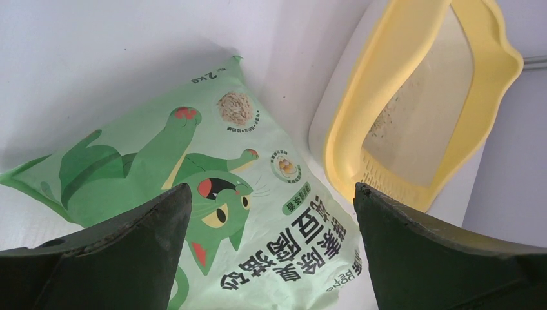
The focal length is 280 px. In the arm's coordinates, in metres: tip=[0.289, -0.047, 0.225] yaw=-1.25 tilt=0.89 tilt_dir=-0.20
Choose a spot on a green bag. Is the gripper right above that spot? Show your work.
Green bag: at (270, 255)
Spot straight below the gripper: (202, 159)
Error right in the picture: about 0.045 m
Error up in the picture: about -0.084 m
Picture right, in the arm's axes = (cos(yaw), sin(yaw)) = (cos(-1.25), sin(-1.25)) = (0.315, -0.949)
Picture up, in the arm's axes = (-sin(yaw), cos(yaw)) = (0.949, 0.315)
Move = error right * picture right + error up * picture up = 0.045 * (0.315, -0.949) + (-0.084) * (0.949, 0.315) = (-0.066, -0.069) m
Target = tip + move = (0.289, -0.047) + (-0.066, -0.069) = (0.223, -0.116) m
Length of the move = sqrt((-0.066)^2 + (-0.069)^2) = 0.095 m
Lined up (within 0.02 m)? 0.095 >= 0.02, so no
